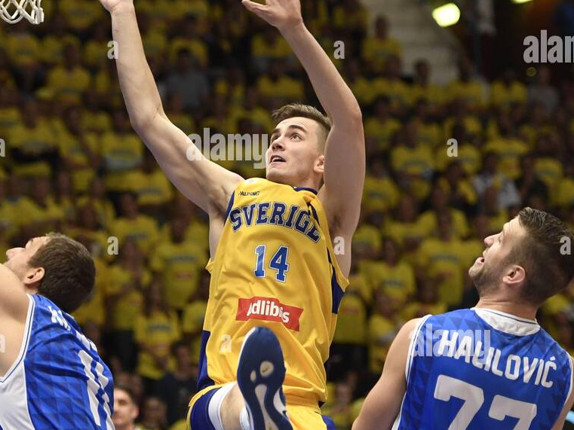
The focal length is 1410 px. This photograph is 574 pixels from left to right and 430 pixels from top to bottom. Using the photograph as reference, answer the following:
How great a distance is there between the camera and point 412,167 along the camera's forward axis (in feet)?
39.4

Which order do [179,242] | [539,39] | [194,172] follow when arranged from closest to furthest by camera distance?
[194,172] → [179,242] → [539,39]

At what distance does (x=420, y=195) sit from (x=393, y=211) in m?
0.32

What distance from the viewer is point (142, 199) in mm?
10830

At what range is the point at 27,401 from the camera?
14.0 ft

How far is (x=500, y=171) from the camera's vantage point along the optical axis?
40.8ft

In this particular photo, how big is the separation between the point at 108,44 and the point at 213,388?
744cm

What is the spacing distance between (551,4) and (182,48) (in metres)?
6.39

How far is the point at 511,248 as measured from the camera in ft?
14.6

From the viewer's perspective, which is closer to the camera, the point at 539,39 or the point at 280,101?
the point at 280,101

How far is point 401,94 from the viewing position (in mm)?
12722

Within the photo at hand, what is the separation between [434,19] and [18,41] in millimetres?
5091

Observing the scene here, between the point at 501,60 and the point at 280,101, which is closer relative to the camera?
the point at 280,101

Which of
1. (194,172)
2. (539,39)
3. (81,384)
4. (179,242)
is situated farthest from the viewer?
(539,39)

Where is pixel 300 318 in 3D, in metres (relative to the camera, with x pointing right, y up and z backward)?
(0.05, -0.35, -4.86)

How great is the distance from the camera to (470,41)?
640 inches

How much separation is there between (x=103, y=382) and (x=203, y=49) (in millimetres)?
7949

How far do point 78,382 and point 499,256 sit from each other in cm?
138

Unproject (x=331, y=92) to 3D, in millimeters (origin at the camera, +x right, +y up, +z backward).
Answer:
(148, 410, -4706)

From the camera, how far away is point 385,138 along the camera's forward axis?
40.1 ft

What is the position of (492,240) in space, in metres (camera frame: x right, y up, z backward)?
(0.66, -0.08, -4.55)

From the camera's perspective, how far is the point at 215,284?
4938mm
